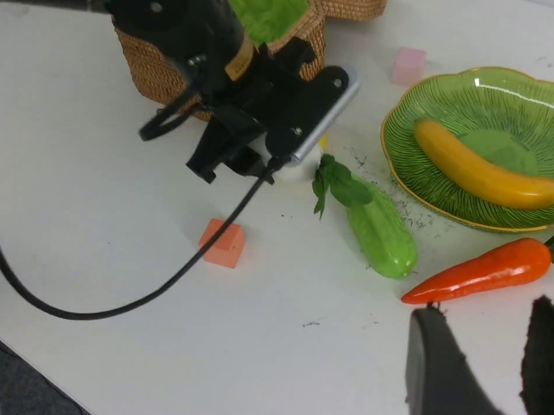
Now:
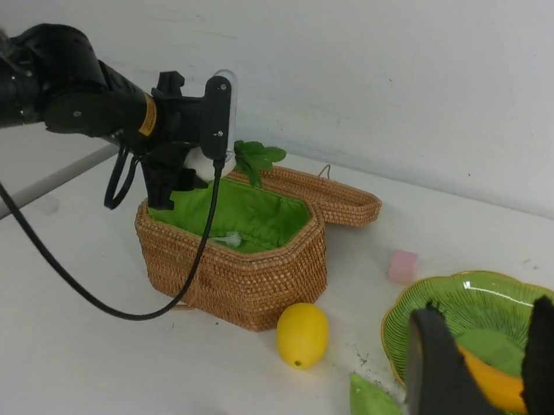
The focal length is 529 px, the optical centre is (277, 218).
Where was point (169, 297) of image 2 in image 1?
[158, 103]
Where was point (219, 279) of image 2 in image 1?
hidden
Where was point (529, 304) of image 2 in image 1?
[538, 103]
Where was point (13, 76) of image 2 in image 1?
moved
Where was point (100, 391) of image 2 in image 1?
[94, 196]
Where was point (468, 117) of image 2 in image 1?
out of view
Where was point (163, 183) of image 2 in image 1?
moved
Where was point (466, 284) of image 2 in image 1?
[474, 82]
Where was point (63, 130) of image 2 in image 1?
moved
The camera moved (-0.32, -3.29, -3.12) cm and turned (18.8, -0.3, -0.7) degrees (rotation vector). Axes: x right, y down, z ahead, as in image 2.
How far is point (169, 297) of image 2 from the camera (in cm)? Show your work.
In image 1: (158, 103)
Lens distortion: small
Corrected for the turn = (158, 103) rotated by (-18.8, 0.3, 0.7) degrees = (163, 277)
Disparity in y = 277 - 297 = -20 px
Pixels from centre = 277 - 218 = 59 px
Depth = (focal length * move down - pixels from centre * move ahead) / disparity = (529 * (-3.29) - 59 * (-3.12)) / (-20) = (-1740.41 - (-184.08)) / (-20) = -1556.33 / (-20) = 77.8 cm
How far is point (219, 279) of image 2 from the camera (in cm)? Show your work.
In image 1: hidden, so can't triangulate
Depth: about 67.9 cm
